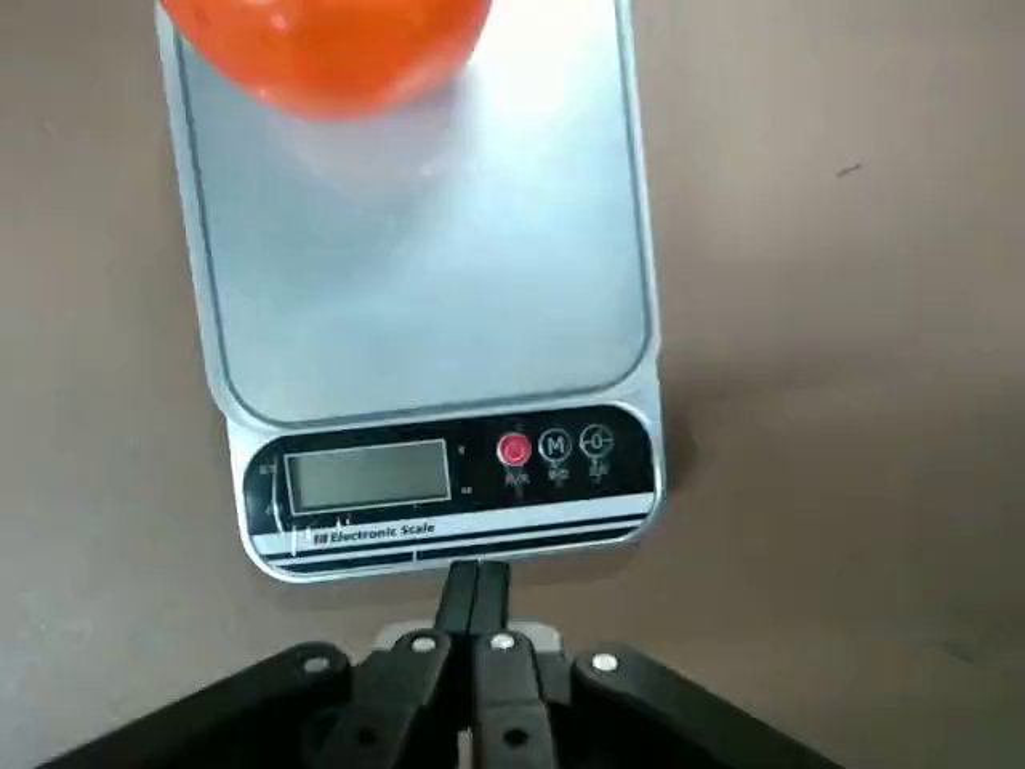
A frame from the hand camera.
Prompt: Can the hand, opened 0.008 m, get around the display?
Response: Nope

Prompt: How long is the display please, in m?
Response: 0.054 m

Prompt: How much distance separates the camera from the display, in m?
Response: 0.213 m

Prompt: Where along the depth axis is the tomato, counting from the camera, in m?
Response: 0.135 m

